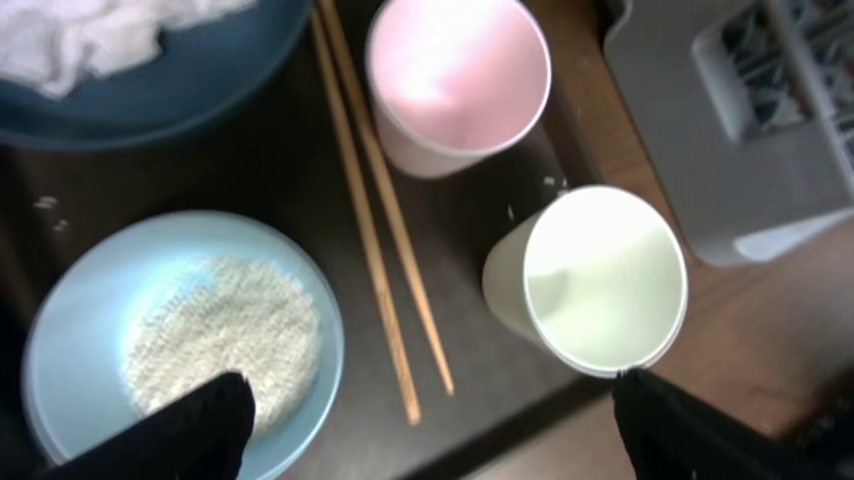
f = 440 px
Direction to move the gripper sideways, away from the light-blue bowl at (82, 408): right.
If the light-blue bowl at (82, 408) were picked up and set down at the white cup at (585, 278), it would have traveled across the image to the right.
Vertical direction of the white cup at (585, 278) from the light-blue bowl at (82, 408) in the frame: up
